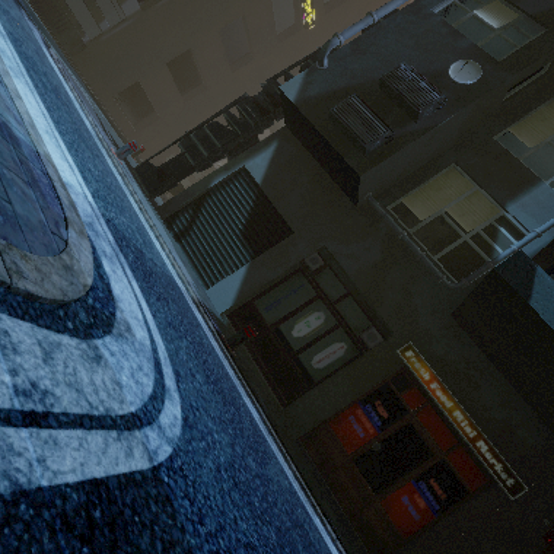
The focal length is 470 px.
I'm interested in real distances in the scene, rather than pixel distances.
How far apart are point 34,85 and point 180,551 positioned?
563 centimetres

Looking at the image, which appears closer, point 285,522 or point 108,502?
point 108,502

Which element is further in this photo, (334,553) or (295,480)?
(295,480)

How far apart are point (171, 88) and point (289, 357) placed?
17157 mm

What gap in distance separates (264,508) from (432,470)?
6.34m

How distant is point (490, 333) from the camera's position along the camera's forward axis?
8.83m

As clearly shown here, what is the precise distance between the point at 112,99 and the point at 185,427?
21.1m

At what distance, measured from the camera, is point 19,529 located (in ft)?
4.08

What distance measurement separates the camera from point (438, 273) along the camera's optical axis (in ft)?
32.4

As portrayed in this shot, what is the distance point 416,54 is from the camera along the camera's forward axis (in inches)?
404

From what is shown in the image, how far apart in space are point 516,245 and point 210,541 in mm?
9201

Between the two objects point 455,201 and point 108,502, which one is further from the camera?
point 455,201

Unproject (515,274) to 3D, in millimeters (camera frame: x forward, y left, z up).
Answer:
(7135, -3390, 81)

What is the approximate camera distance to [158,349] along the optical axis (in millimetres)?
3733

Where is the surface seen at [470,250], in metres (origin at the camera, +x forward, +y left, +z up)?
(10.53, -4.11, 0.65)

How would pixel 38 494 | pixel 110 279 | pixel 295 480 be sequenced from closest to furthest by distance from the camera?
pixel 38 494 → pixel 110 279 → pixel 295 480

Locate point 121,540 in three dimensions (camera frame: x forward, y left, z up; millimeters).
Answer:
(1698, 551, -910)

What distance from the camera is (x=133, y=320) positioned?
352cm

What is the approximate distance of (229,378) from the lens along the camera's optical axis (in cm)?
657

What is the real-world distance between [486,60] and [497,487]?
27.4ft

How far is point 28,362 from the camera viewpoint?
1.73 metres

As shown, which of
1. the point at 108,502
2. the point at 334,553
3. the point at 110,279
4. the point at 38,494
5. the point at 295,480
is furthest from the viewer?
the point at 295,480

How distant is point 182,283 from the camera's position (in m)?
8.21
